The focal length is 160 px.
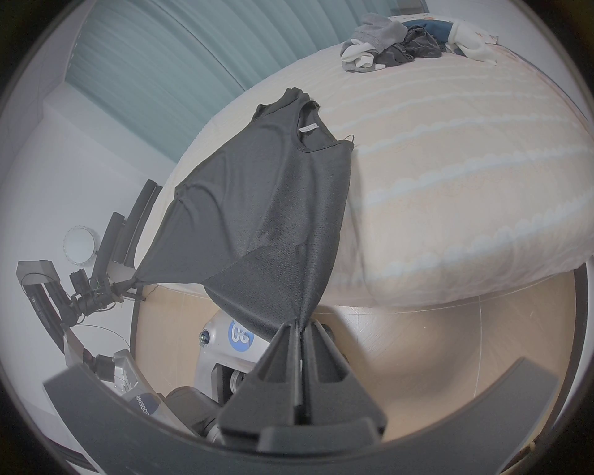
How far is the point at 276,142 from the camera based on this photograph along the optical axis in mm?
260

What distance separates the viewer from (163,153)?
179.9cm

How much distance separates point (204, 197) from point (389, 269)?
371 mm

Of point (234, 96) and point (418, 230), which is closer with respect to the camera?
point (418, 230)

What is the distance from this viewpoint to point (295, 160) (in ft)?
0.664

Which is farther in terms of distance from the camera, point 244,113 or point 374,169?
point 244,113

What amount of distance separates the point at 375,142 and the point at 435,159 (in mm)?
78

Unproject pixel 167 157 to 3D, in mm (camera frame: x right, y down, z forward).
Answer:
(-1937, -1200, 1847)

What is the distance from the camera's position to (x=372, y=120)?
19.2 centimetres

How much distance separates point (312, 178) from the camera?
17.5 cm

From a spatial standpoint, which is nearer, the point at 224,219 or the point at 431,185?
the point at 431,185

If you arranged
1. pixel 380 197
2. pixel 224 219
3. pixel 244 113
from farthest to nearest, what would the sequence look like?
pixel 244 113
pixel 224 219
pixel 380 197

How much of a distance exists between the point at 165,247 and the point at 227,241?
26.0cm

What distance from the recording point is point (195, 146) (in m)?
0.844

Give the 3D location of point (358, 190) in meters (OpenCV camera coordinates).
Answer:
(0.066, -0.049, 0.159)

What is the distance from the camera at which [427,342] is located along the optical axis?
1.070ft

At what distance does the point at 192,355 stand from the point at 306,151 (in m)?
1.224

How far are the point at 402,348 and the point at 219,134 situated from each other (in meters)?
1.058

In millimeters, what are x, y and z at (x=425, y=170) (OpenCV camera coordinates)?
(130, -67, 127)

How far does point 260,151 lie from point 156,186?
2479mm

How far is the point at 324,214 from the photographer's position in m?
0.140

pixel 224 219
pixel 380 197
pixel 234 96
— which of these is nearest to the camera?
pixel 380 197

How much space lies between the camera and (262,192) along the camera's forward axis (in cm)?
22.5
